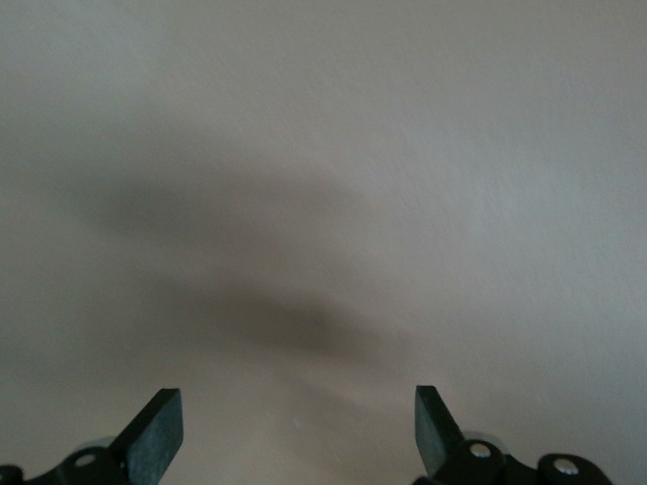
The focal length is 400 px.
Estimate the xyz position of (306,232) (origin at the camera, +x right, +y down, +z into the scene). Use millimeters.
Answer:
(-9, -5, 203)

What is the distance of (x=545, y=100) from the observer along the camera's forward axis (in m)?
0.191

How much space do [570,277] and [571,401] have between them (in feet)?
0.233

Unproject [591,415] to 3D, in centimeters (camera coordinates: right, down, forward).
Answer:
(14.8, 9.6, 21.5)

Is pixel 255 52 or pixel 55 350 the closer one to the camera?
pixel 255 52

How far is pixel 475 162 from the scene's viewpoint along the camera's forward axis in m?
0.196

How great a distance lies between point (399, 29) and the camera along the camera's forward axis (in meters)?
0.187

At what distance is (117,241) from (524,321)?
0.715 feet

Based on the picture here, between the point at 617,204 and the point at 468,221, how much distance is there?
0.248ft

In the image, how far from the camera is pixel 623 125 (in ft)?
0.630

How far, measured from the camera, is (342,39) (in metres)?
0.189

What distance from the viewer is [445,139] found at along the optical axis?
195mm

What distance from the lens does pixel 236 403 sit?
0.219 metres

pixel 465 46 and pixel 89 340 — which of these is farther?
pixel 89 340

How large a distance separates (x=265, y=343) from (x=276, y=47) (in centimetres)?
15.0

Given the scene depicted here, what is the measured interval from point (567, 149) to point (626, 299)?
86 mm

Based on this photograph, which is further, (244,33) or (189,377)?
(189,377)

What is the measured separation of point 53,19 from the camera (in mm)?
190

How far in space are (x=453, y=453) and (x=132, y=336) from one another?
17.7 centimetres

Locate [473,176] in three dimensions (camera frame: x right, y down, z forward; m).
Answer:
(0.075, -0.033, 0.197)

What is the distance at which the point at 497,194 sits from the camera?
0.198 m
